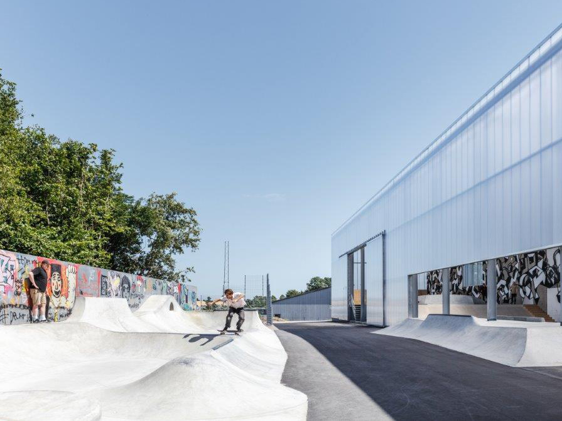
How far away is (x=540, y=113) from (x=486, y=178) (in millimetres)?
4319

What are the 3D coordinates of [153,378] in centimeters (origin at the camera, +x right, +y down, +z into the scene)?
(-195, 257, 731)

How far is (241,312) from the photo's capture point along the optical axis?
1485cm

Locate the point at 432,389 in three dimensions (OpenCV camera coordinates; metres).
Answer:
(2.72, 3.21, 8.52)

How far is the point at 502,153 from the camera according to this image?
1901 cm

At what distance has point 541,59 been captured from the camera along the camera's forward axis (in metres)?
16.6

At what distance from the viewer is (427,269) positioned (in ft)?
87.1

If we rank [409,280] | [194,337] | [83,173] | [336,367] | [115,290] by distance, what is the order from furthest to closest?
[83,173] > [409,280] > [115,290] > [194,337] > [336,367]

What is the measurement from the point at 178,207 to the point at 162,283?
13.6 m

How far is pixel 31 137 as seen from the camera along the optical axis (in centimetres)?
3726

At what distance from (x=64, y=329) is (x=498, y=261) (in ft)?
117

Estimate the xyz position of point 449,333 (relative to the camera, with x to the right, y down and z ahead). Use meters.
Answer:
(6.36, 4.63, 17.92)

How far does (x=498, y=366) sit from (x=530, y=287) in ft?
86.7

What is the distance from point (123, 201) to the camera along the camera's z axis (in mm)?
45593

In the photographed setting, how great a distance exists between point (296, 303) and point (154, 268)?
27.7 meters

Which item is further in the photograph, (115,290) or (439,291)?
(439,291)

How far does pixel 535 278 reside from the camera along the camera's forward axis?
34307 mm

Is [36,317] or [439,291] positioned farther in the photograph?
[439,291]

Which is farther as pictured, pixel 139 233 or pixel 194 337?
pixel 139 233

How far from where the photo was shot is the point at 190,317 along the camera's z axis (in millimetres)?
29074

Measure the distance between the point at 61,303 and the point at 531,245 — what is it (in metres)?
17.1

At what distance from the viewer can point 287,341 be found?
19265 mm

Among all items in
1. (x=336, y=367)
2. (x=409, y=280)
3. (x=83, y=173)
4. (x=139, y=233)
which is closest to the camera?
(x=336, y=367)
